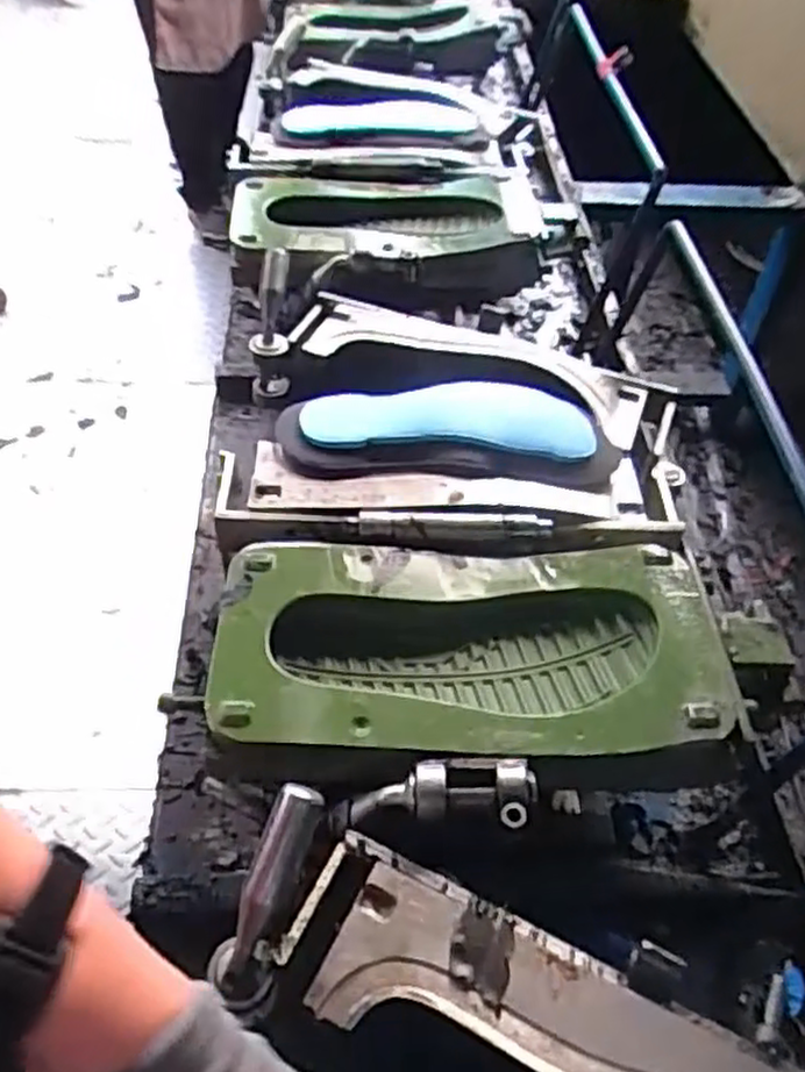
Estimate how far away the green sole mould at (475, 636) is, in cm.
59.0
